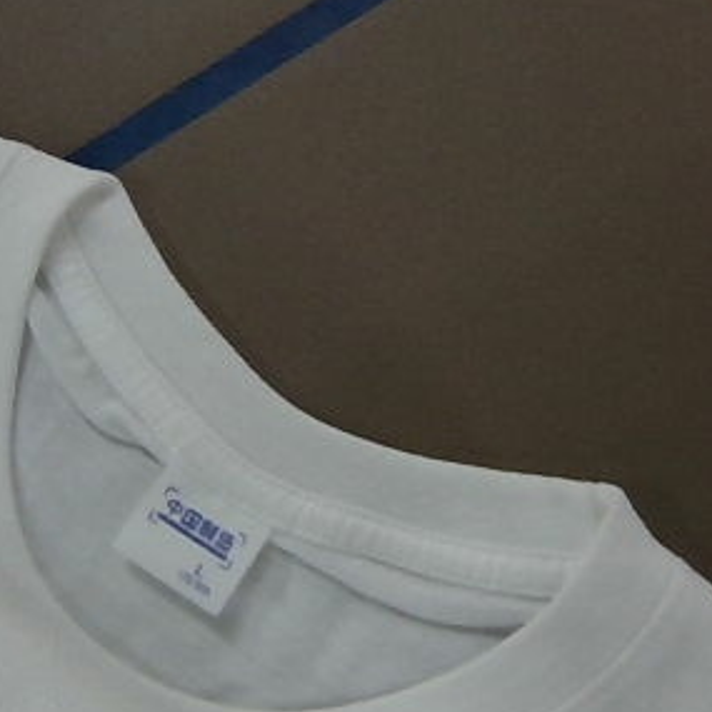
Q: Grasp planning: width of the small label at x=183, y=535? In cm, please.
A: Somewhere near 3.0 cm.
